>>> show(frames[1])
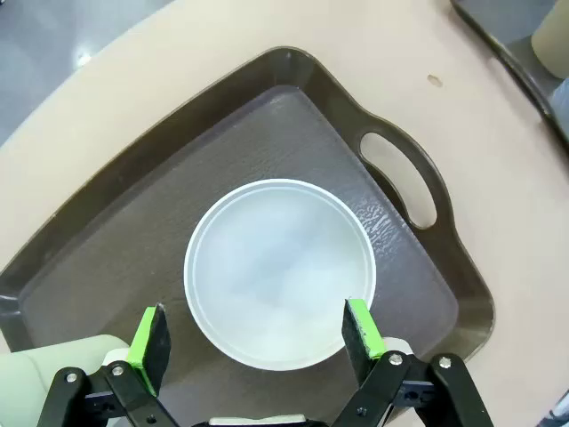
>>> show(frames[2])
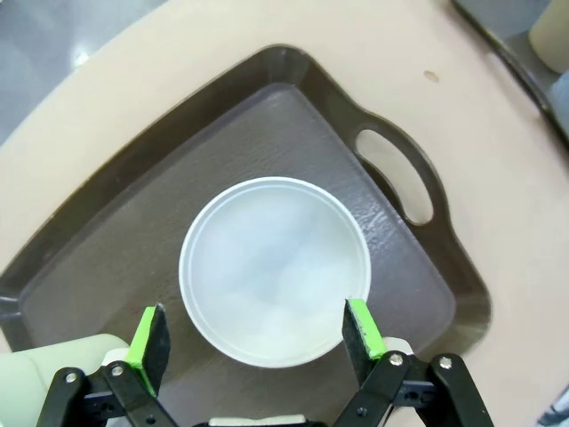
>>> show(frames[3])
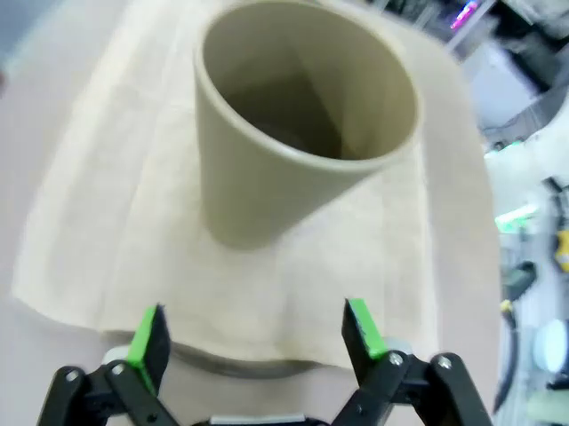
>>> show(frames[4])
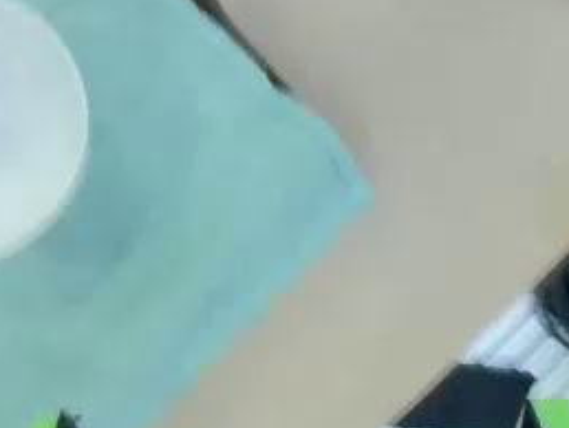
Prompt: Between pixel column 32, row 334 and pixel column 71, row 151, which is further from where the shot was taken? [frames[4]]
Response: pixel column 32, row 334

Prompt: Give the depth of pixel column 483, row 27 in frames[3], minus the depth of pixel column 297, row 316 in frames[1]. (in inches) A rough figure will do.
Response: 56 in

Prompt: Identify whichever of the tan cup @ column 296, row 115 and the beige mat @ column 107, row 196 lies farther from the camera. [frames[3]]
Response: the beige mat

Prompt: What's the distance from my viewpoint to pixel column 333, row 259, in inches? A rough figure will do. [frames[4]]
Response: about 17 in

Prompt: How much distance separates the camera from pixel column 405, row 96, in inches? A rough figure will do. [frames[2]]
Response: about 10 in

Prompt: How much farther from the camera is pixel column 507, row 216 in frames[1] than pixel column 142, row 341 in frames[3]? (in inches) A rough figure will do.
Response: 5 in

